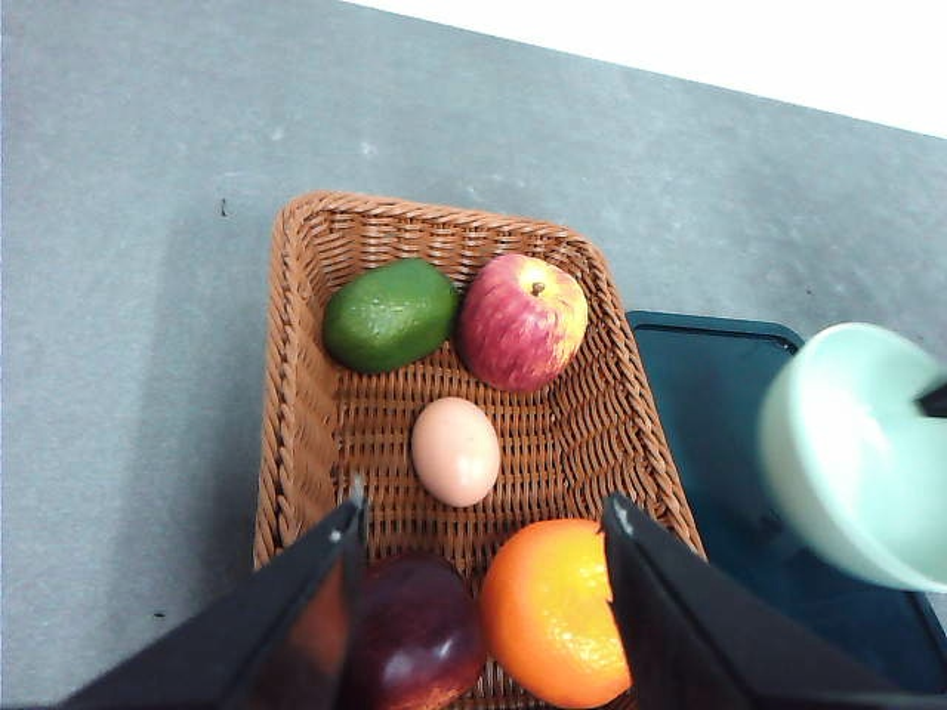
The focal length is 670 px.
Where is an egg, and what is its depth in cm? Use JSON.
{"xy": [455, 447], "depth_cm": 32.8}
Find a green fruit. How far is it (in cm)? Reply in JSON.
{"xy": [389, 317], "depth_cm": 34.5}
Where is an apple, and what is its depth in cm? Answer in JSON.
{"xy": [524, 314], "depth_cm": 35.1}
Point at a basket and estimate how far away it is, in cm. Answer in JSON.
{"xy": [580, 440], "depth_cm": 38.0}
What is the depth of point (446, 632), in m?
0.25
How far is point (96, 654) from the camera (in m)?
0.28
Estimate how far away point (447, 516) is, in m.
0.34
